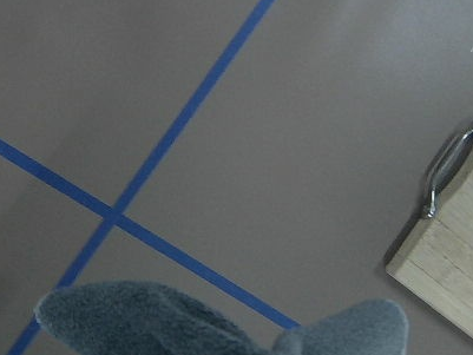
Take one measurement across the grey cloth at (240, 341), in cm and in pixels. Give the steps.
Physical span ≈ 9.1 cm
Endpoints: (63, 341), (405, 341)
Apparent span = 405 − 63 = 342 px
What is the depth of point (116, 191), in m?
0.432
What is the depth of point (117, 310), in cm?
13.7
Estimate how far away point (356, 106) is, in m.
0.481
